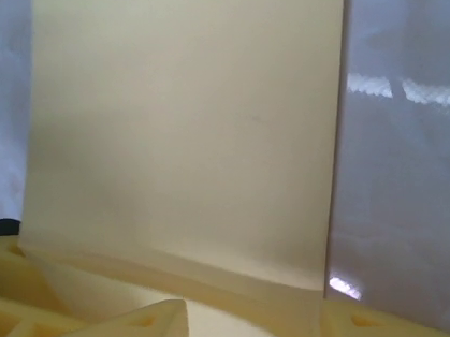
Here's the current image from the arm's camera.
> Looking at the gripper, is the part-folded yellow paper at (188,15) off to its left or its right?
left
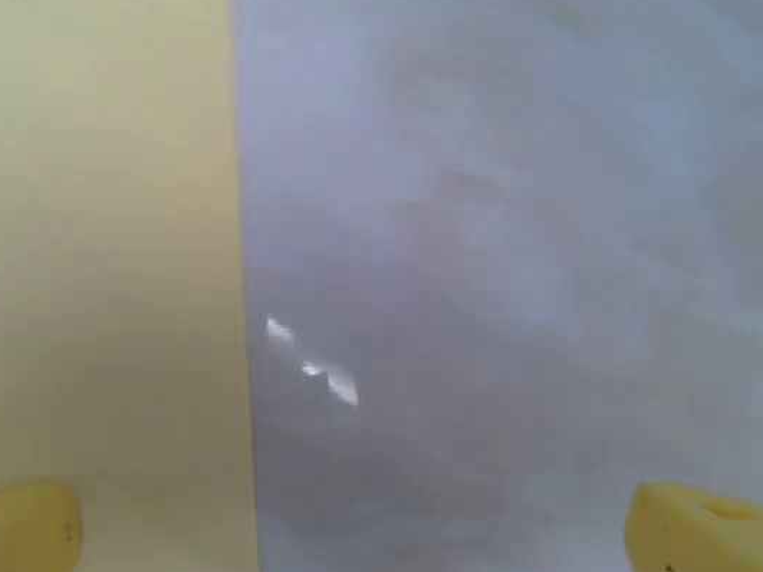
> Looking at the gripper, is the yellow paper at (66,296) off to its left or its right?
left
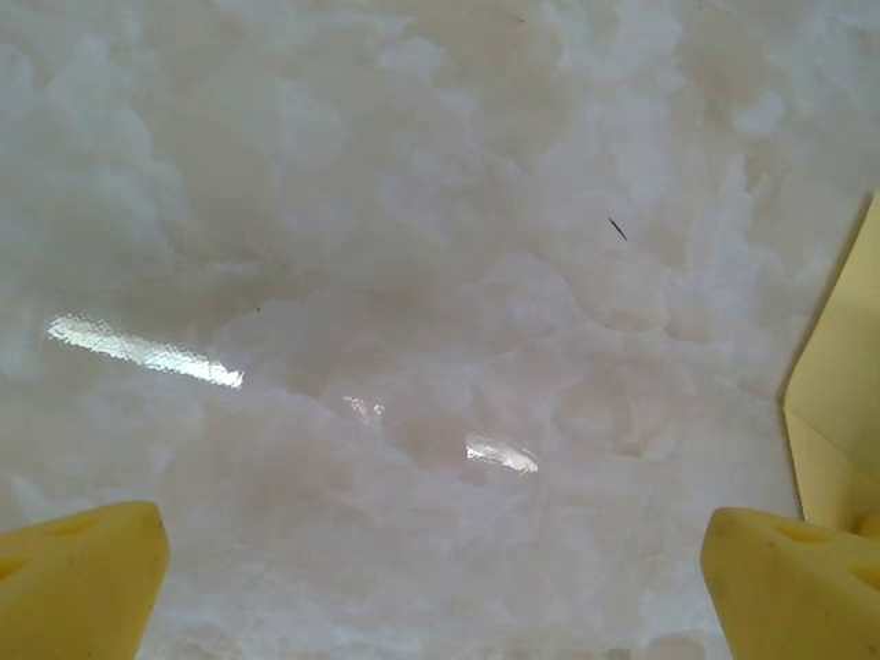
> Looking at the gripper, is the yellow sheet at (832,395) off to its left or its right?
right
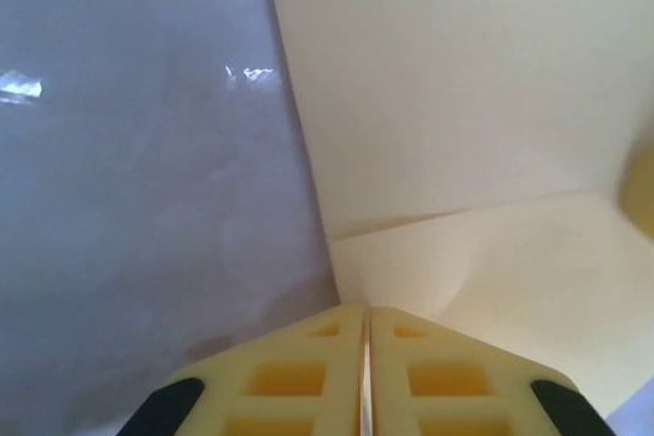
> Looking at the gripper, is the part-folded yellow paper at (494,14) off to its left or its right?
right
